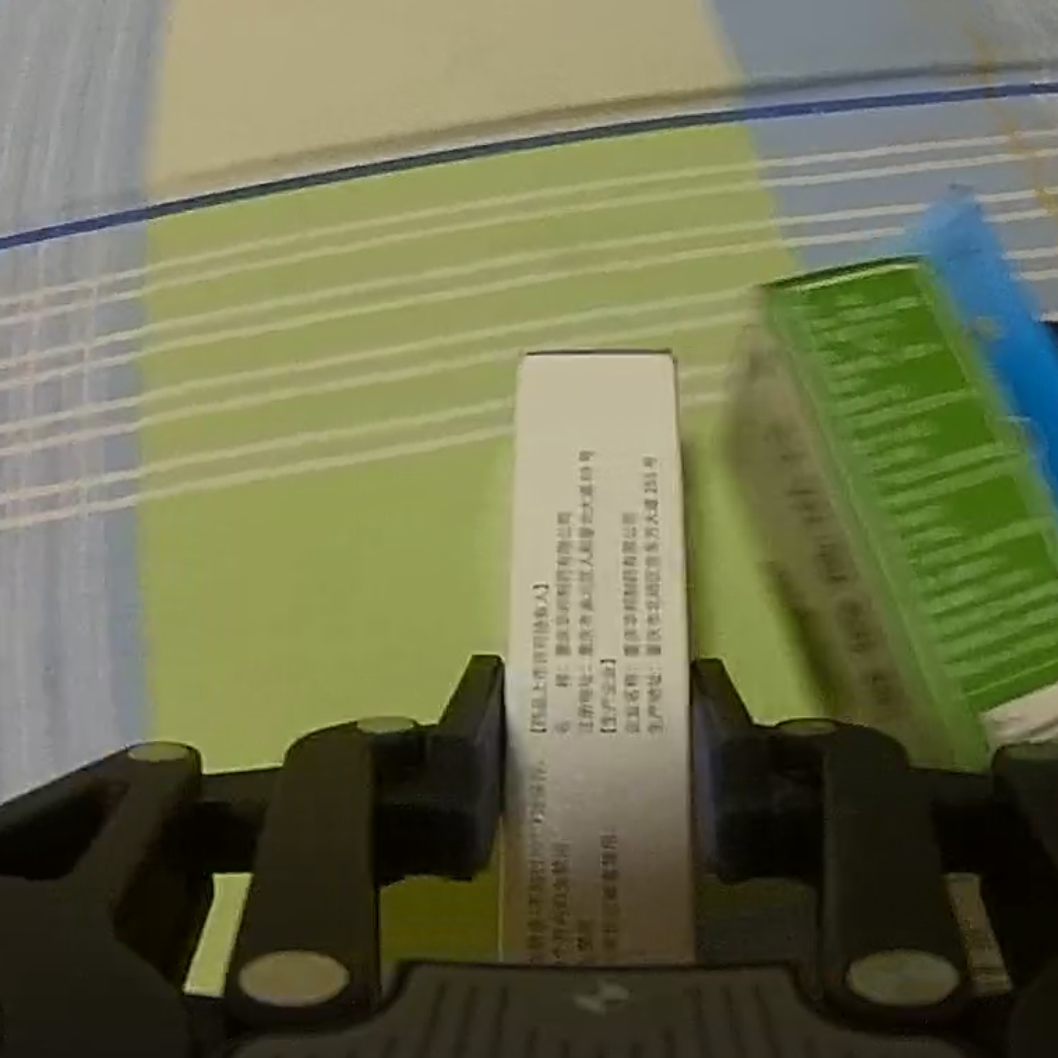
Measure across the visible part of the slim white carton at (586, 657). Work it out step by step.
Physical size ≈ 2.4 cm
Edges: (504, 657), (690, 657)
Size in pixels = 690 − 504 = 186 px
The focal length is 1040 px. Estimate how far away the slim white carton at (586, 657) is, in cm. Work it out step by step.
Depth = focal length × physical size / size in pixels = 1040 × 2.4 / 186 = 13.4 cm
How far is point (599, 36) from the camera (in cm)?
25.3
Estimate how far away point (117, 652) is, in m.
0.184
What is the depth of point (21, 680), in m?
0.179
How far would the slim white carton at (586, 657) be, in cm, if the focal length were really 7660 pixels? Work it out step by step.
Depth = focal length × physical size / size in pixels = 7660 × 2.4 / 186 = 98.8 cm
